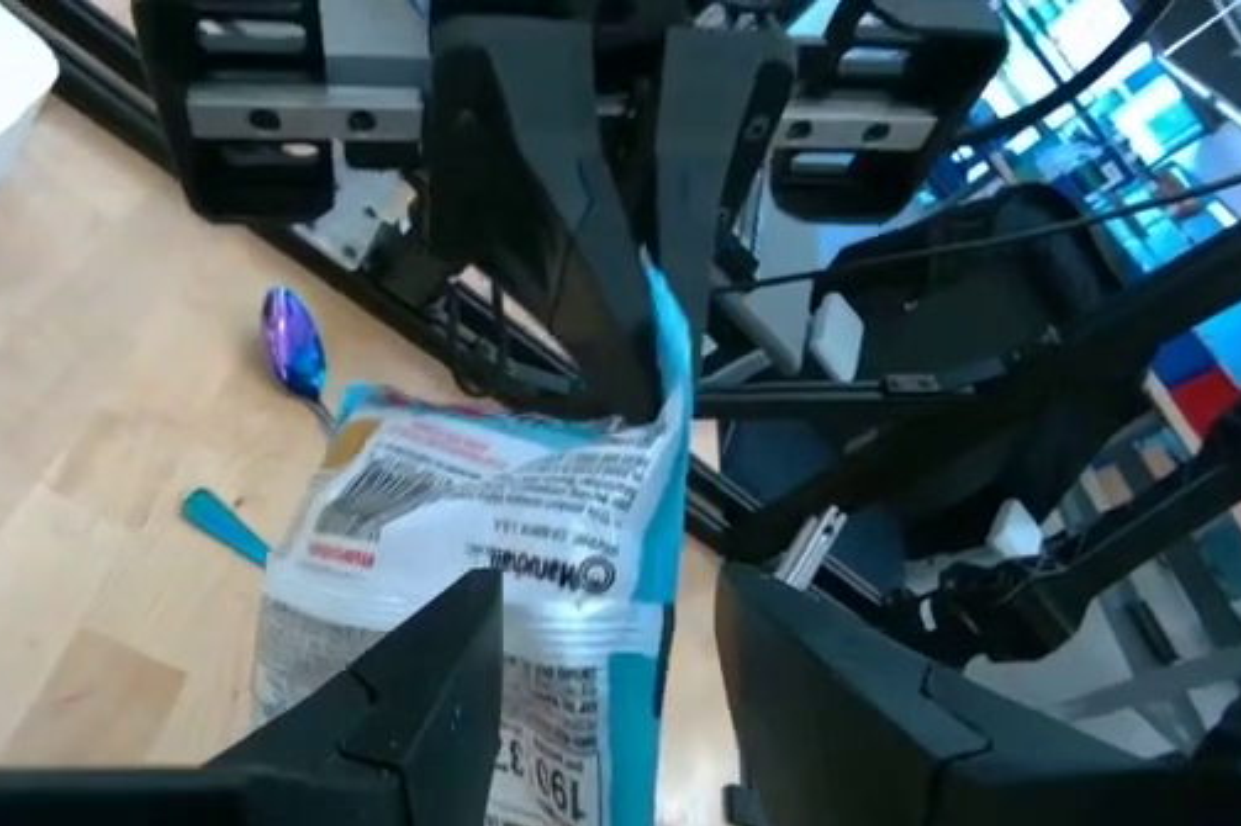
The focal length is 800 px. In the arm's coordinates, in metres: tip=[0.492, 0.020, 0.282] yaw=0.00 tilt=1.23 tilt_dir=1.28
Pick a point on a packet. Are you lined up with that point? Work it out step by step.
Packet: at (558, 516)
Going straight down, the gripper lands at: (561, 619)
Gap right in the image ~ -0.003 m
Gap up in the image ~ 0.016 m
Image right, in the arm's axes = (cos(yaw), sin(yaw)) = (cos(0.00), sin(0.00)) = (1.000, 0.000)
Image up, in the arm's axes = (-sin(yaw), cos(yaw)) = (0.000, 1.000)
Move = gap right * image right + gap up * image up = -0.003 * (1.000, 0.000) + 0.016 * (0.000, 1.000) = (-0.003, 0.016) m
Goal = tip + move = (0.492, 0.020) + (-0.003, 0.016) = (0.489, 0.036) m
Length of the move = sqrt((-0.003)**2 + 0.016**2) = 0.016 m
Lined up (within 0.02 m)? 0.016 < 0.02, so yes
